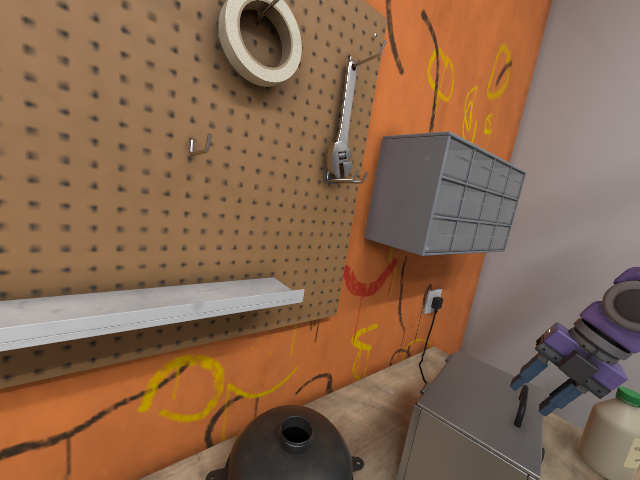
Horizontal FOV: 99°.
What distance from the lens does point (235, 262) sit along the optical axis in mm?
456

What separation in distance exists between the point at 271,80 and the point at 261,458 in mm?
553

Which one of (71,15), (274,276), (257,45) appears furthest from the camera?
(274,276)

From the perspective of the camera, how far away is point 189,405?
1.611ft

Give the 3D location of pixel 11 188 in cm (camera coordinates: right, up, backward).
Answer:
(-31.9, 5.3, -28.5)

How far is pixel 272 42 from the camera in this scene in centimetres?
41.1

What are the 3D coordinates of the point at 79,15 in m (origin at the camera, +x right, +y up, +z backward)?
(-0.250, 0.233, -0.286)

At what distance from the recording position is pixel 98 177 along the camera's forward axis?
0.325m

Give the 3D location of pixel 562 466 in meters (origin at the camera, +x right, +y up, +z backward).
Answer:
(0.540, -0.504, -0.613)

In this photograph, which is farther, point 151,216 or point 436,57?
point 436,57

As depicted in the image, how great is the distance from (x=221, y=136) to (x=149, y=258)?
7.81 inches

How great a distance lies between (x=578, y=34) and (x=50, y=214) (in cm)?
151.5

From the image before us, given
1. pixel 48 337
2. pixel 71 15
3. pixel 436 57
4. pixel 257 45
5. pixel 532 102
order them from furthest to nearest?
1. pixel 532 102
2. pixel 436 57
3. pixel 257 45
4. pixel 71 15
5. pixel 48 337

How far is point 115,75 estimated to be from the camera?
0.314m

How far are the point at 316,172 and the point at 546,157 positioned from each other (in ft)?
3.263

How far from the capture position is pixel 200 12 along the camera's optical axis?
349mm

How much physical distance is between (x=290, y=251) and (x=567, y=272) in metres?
1.031

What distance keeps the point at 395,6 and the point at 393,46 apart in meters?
0.071

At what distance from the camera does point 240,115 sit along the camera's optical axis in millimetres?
407

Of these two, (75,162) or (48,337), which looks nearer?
(48,337)

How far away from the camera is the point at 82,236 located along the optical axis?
32.9 cm

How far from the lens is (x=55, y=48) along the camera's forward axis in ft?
0.923

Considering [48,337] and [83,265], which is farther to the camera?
[83,265]
